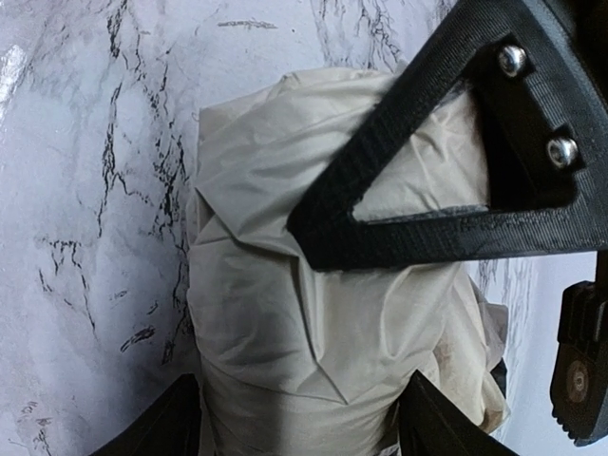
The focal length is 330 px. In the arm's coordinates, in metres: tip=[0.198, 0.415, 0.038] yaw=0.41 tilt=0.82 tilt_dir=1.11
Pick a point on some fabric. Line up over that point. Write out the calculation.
Fabric: pixel (311, 353)
Going straight down, the gripper lands at: (299, 391)
Gap right in the image ≈ -0.014 m (measured parallel to the ground, though from here the point appears right of the landing spot)
Gap up in the image ≈ 0.023 m
Image right, in the arm's axes = (cos(yaw), sin(yaw)) = (cos(0.41), sin(0.41)) = (0.917, 0.399)
Image up, in the arm's axes = (-sin(yaw), cos(yaw)) = (-0.399, 0.917)
Move = gap right × image right + gap up × image up = -0.014 × (0.917, 0.399) + 0.023 × (-0.399, 0.917) = (-0.022, 0.016) m
New position = tip + move = (0.198, 0.415) + (-0.022, 0.016) = (0.176, 0.431) m
Distance to move = √((-0.022)² + 0.016²) = 0.027 m
Lined up before moving (within 0.02 m)? 0.027 ≥ 0.02, so no
